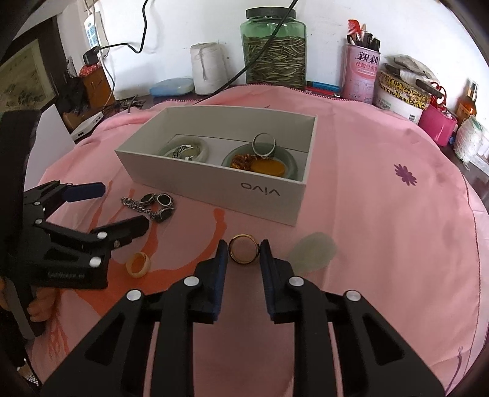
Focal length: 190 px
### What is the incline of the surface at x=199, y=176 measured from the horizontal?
89 degrees

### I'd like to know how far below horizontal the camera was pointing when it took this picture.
52 degrees

